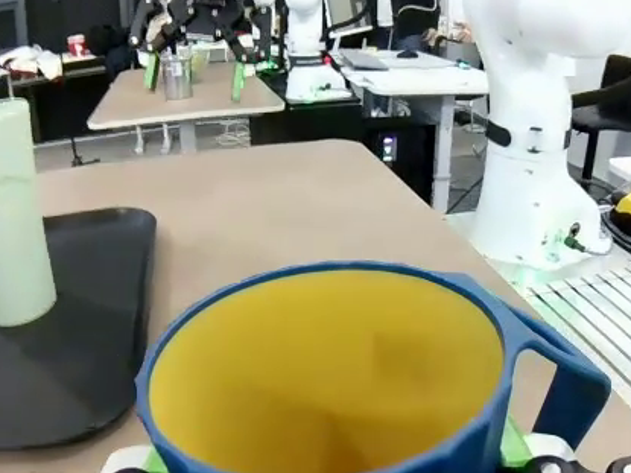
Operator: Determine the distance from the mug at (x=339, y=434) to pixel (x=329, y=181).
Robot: 52.6 centimeters
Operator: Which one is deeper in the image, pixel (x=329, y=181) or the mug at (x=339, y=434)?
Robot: Pixel (x=329, y=181)
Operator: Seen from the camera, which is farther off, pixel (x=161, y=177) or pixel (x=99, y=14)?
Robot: Pixel (x=99, y=14)
